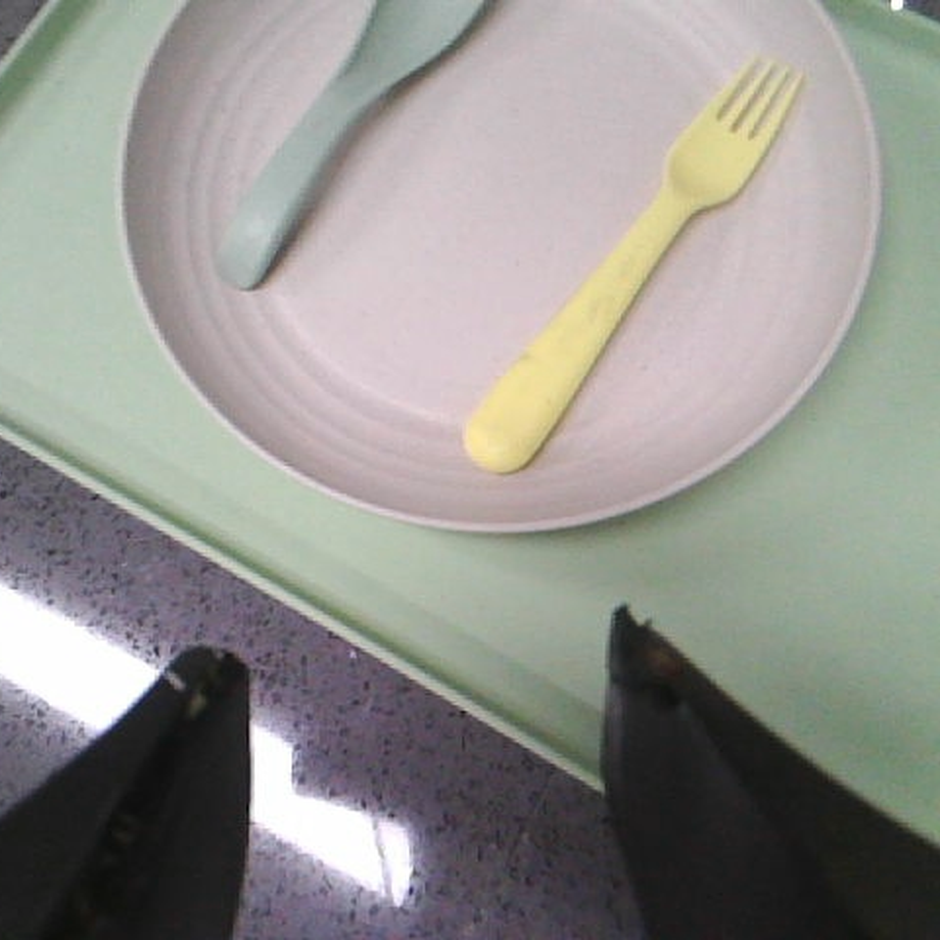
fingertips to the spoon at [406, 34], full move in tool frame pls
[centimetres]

0.4 cm to the left, then 8.6 cm up, then 25.6 cm forward

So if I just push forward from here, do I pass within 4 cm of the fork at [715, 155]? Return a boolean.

False

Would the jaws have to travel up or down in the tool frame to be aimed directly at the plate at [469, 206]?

Up

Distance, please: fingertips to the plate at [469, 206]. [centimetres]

22.7 cm

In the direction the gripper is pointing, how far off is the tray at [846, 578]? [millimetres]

154 mm

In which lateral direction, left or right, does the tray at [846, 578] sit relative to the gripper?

Right

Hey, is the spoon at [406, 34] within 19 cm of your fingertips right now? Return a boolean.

False

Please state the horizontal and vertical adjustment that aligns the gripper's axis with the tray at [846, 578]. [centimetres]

12.5 cm to the right, then 6.4 cm down

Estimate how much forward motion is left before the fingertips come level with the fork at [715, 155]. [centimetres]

22.1 cm

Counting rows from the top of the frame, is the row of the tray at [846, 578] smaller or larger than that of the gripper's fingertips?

Smaller

